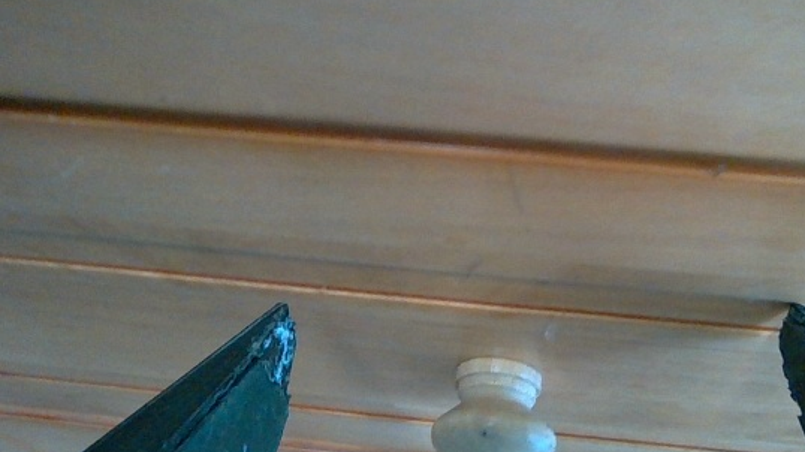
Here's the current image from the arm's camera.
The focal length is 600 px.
[INFO] offset to the round knob at (490, 437), gripper frame: 0.6 cm to the left, then 2.8 cm down, then 0.3 cm back
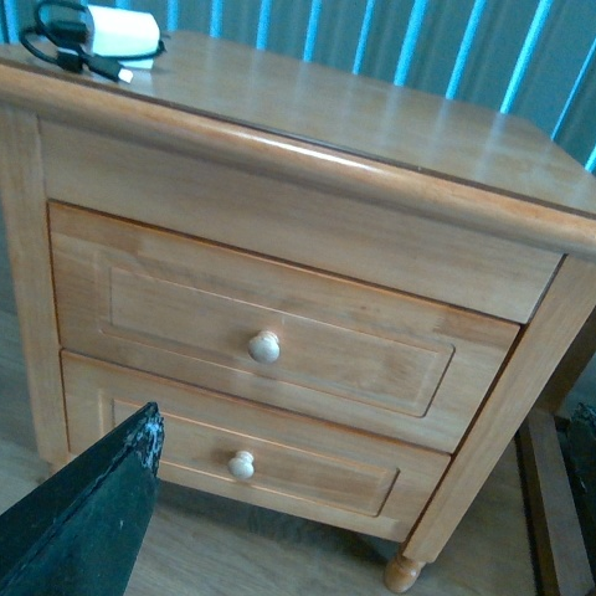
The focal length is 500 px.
[INFO] offset to the drawer at (325, 472), gripper frame: 0.0 cm to the left, then 31.6 cm down, then 26.1 cm forward
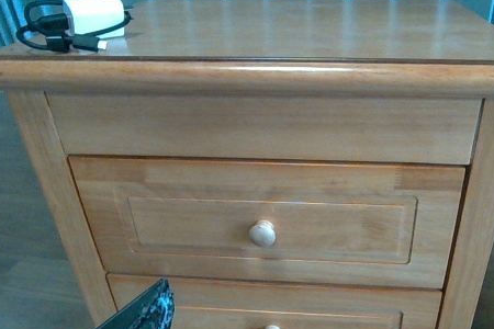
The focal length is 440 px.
[INFO] offset to the white charger block at (91, 13), gripper frame: 19.8 cm to the left, then 1.5 cm up, then 32.9 cm forward
